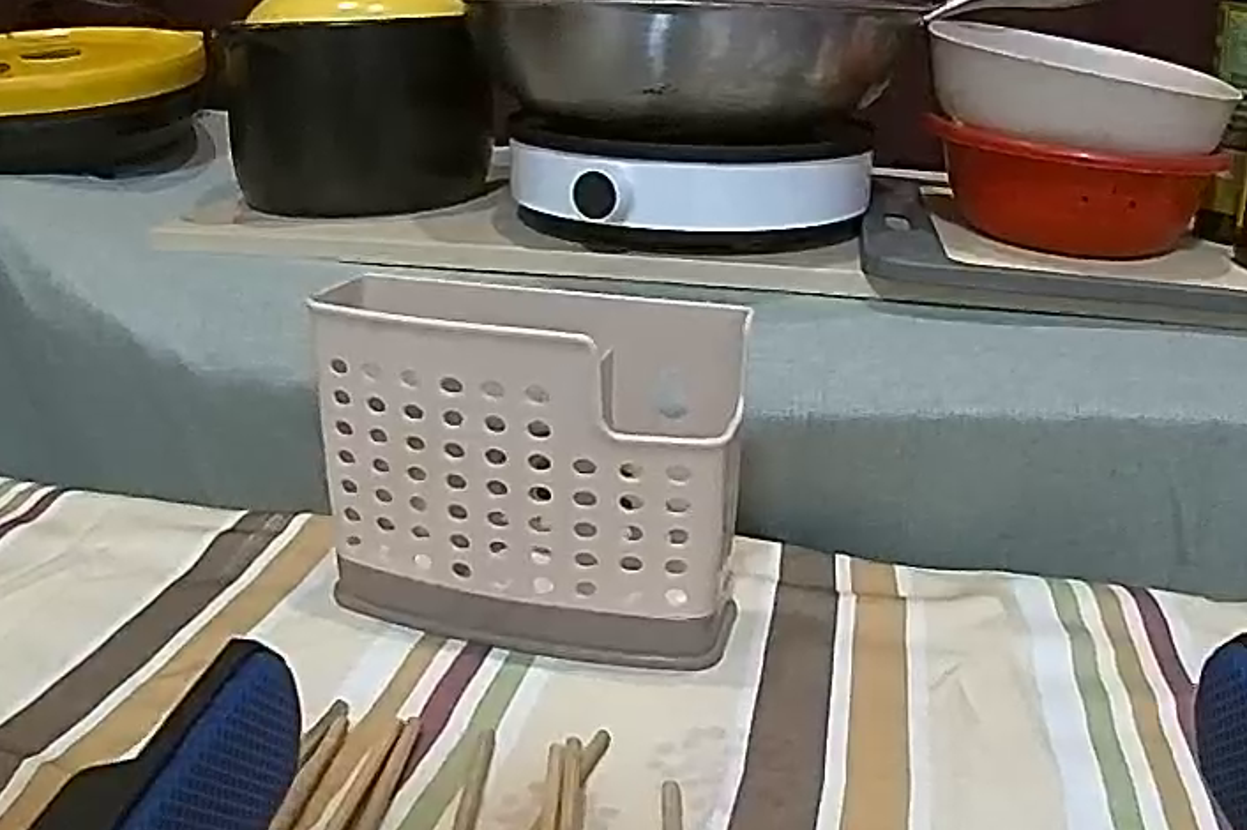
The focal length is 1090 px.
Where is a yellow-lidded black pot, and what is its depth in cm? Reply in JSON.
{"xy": [361, 101], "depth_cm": 72.9}
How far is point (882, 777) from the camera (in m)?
0.389
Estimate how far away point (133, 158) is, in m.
0.811
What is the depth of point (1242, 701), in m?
0.103
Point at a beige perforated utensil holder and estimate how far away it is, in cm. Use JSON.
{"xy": [529, 452], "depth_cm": 43.5}
